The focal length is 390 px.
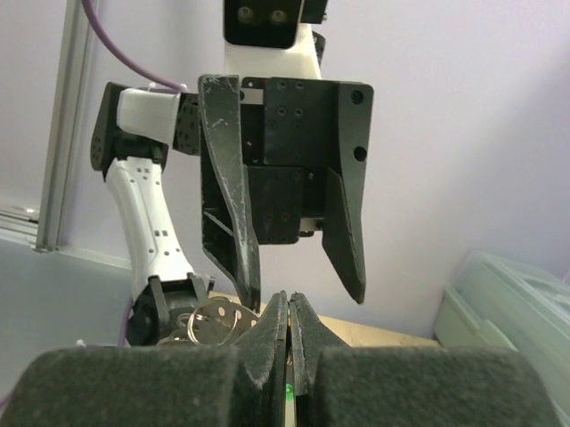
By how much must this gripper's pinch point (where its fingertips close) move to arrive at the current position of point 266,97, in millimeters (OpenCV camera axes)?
(-12, -93, 71)

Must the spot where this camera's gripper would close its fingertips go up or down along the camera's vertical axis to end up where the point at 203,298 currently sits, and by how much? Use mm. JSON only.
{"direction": "down", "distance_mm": 71}

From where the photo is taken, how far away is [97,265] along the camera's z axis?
70.7cm

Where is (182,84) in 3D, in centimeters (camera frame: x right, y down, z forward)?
(-17.1, -21.4, 65.0)

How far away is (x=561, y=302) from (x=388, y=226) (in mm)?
321

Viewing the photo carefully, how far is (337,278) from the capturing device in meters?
0.80

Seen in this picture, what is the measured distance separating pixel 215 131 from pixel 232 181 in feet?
0.10

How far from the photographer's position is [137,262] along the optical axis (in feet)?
1.52

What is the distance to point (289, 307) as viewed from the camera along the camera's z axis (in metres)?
0.12

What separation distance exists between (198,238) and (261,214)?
1.787 feet

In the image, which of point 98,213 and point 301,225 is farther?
point 98,213

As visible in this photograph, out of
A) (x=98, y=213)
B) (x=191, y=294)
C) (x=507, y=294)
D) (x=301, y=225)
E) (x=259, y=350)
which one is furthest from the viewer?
(x=98, y=213)

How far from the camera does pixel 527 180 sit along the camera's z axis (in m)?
0.76

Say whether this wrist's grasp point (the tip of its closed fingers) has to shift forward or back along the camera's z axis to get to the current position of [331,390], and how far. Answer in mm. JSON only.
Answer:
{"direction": "back", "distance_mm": 111}

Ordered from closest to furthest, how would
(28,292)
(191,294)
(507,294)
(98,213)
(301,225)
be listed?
(301,225) < (191,294) < (28,292) < (507,294) < (98,213)

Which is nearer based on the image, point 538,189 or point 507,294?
point 507,294

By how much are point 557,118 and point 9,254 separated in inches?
40.25

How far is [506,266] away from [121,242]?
745mm

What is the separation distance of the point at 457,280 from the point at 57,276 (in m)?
0.76

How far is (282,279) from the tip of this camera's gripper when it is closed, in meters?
0.65

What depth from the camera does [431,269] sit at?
810 millimetres

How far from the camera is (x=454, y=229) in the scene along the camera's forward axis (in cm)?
78.6

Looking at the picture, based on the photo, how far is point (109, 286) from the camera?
0.66 meters

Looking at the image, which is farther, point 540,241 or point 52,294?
point 540,241

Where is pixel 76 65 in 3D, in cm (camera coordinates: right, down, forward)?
(-33.2, -23.6, 62.2)

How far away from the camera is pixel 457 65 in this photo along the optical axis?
0.69m

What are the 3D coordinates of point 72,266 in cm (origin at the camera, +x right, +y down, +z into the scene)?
(-37.1, 9.3, 68.0)
